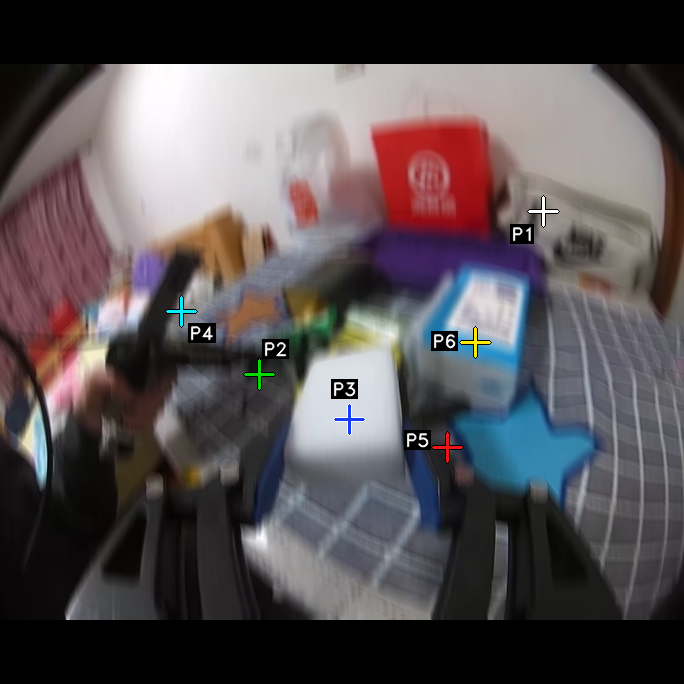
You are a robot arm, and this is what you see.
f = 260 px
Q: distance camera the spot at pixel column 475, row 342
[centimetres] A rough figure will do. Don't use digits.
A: Twenty centimetres.
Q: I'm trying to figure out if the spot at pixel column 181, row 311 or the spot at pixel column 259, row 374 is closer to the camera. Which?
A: The spot at pixel column 259, row 374.
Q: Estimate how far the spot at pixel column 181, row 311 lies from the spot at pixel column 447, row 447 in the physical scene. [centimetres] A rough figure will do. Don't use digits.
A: One hundred twenty-eight centimetres.
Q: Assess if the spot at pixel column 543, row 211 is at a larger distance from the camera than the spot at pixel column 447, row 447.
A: Yes.
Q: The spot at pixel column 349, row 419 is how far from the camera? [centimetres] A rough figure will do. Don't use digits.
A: Eleven centimetres.
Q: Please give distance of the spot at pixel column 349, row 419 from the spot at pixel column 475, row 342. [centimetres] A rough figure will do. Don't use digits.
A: Fourteen centimetres.
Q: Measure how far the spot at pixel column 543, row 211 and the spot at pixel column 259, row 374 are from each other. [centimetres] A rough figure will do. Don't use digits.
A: Fifty-four centimetres.
